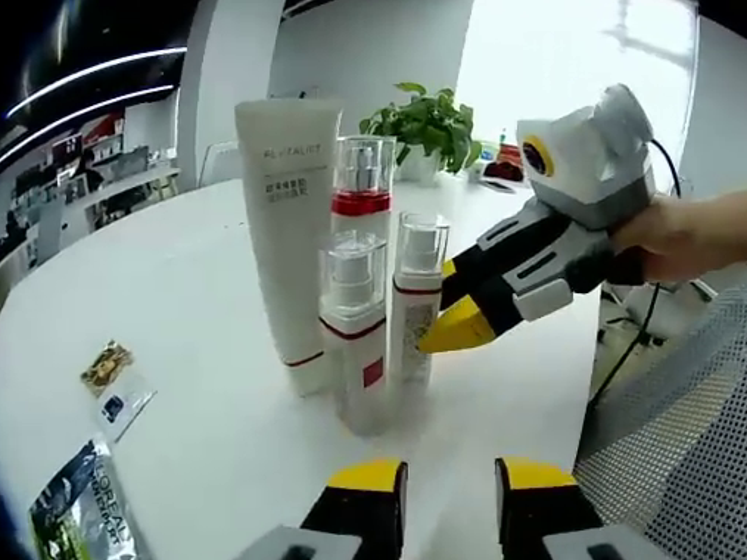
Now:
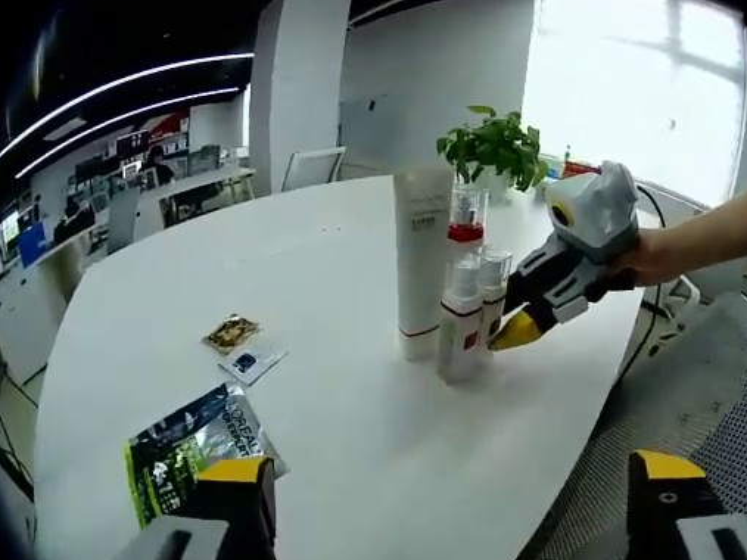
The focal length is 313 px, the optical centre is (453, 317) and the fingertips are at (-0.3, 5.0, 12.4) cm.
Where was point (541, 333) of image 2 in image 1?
[496, 335]
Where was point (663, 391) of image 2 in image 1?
[659, 409]
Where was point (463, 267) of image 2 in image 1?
[345, 256]
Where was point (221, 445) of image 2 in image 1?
[94, 527]
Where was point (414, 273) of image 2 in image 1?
[275, 270]
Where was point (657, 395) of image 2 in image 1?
[651, 415]
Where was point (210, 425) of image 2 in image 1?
[82, 497]
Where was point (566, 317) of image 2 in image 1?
[536, 313]
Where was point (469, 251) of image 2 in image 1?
[355, 229]
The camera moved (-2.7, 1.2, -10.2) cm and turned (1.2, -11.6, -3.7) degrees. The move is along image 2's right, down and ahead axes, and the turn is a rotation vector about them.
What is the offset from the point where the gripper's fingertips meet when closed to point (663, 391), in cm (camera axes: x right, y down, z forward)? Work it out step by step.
In image 1: (659, 409)
Lens distortion: large, but it mostly cancels out here
With the camera's turn undone = (659, 409) rotated by (-1.2, 11.6, 3.7) degrees = (759, 451)
Shift in x = 759 - 663 = 96 px
Pixels from centre = 759 - 453 = 306 px
Depth = (focal length * move right - pixels from centre * move ahead) / shift = (313 * (-2.7) - 306 * (-10.2)) / 96 = (-845.1 - (-3121.2)) / 96 = 2276.1 / 96 = 23.7 cm
Right of the camera ≈ 19.6 cm
Down from the camera ≈ 6.9 cm
From the fingertips = (right, down, depth) - fingertips = (19.6, 6.9, 23.7) - (-0.3, 5.0, 12.4) = (19.9, 1.9, 11.3) cm
Between the fingers? no
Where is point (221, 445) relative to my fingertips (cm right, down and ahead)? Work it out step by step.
In image 1: (94, 527)
Lens distortion: too large to triangulate
Estimated depth ≈ 19.2 cm
Right of the camera ≈ -19.5 cm
Down from the camera ≈ 10.8 cm
From the fingertips = (right, down, depth) - fingertips = (-19.5, 10.8, 19.2) - (-0.3, 5.0, 12.4) = (-19.2, 5.8, 6.8) cm
Between the fingers? no
